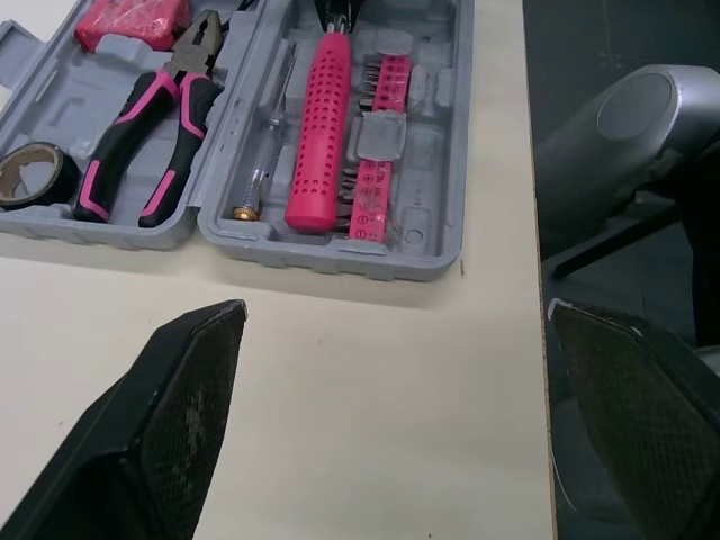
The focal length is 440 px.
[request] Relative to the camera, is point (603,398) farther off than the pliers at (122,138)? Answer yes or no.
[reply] No.
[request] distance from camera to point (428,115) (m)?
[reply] The camera is 0.240 metres from point (428,115).
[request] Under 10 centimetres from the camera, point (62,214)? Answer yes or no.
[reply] No.
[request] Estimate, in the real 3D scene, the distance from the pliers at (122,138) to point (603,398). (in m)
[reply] Best guess: 0.241 metres.
